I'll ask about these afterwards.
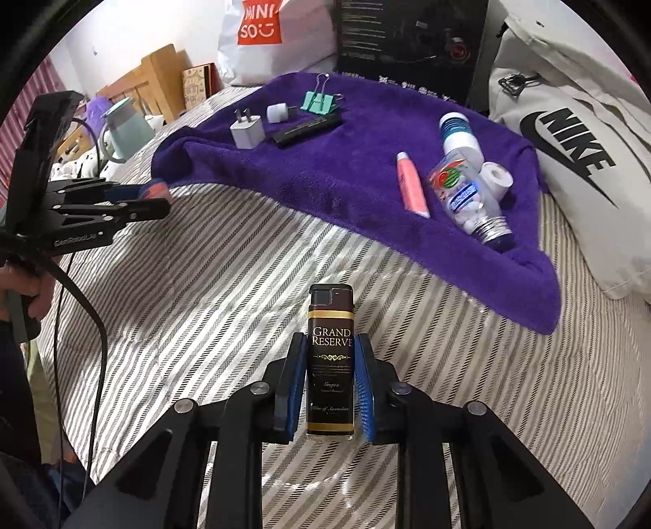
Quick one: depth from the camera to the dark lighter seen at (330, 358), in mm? 113 millimeters.
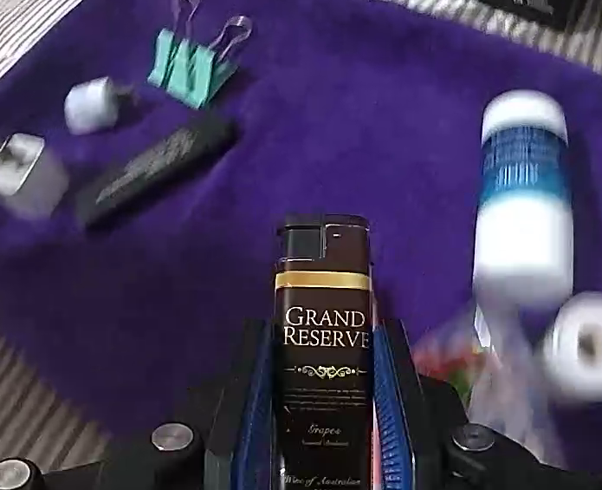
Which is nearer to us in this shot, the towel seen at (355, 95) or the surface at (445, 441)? The surface at (445, 441).
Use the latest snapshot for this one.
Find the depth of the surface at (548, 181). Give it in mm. 170 millimeters.
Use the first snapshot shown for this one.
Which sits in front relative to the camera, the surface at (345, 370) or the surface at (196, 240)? The surface at (345, 370).
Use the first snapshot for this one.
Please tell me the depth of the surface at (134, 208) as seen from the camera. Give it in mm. 146 millimeters.
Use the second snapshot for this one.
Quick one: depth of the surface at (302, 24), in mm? 248 millimeters.
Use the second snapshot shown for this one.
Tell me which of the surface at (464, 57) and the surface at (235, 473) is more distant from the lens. The surface at (464, 57).
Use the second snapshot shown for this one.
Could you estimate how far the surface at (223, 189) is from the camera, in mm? 226 millimeters.
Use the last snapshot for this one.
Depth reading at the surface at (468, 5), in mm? 270 millimeters.
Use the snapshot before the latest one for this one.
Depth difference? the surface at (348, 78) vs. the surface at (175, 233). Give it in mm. 60 millimeters.
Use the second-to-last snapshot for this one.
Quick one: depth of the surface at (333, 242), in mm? 175 millimeters.
